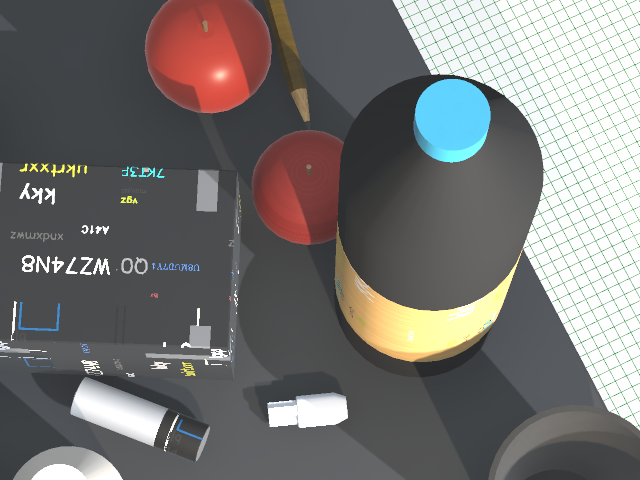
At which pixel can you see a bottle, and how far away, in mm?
[432,221], 937 mm

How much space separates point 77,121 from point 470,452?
277 millimetres

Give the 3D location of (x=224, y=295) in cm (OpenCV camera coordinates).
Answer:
(-4.7, 2.7, 111.2)

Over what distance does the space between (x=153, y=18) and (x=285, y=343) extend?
7.29 inches

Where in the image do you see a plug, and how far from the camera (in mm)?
[309,410], 1167 mm

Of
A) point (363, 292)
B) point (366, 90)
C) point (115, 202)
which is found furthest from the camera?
point (366, 90)

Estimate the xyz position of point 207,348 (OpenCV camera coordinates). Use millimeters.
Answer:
(-55, 53, 1106)

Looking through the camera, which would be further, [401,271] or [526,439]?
[526,439]

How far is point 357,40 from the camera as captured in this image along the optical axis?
123.1cm

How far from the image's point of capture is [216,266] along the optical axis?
1.12 metres

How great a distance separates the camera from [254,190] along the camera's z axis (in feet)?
3.84

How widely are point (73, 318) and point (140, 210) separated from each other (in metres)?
0.06

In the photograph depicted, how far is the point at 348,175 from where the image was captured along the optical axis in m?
0.96

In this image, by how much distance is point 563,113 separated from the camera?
212.4cm

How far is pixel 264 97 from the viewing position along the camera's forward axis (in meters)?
1.22

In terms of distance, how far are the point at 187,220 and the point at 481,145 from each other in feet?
0.84

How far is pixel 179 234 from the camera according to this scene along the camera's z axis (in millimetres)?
1120

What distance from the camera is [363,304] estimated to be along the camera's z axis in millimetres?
1078

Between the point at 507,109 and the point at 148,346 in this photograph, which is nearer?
the point at 507,109
